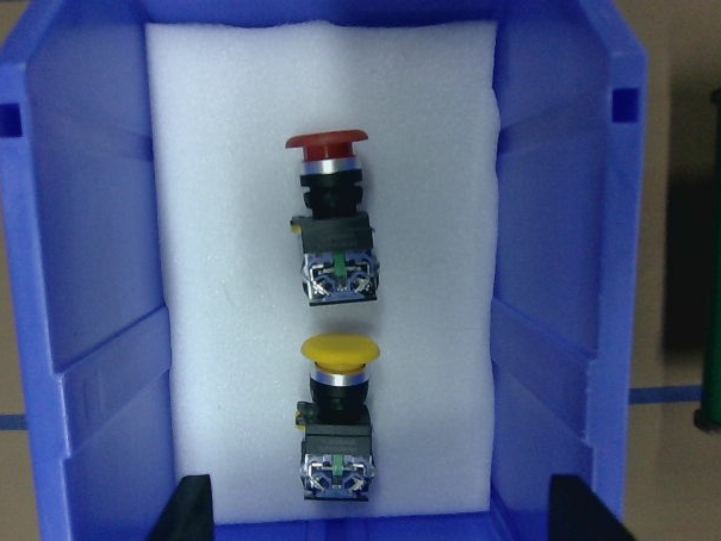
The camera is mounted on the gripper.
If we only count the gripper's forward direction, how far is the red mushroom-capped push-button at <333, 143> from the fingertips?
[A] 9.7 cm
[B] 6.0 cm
A
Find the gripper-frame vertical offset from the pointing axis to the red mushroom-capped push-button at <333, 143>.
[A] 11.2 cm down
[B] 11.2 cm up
B
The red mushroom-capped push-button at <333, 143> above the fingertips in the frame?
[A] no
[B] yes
B
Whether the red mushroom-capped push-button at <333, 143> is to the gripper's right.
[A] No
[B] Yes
A
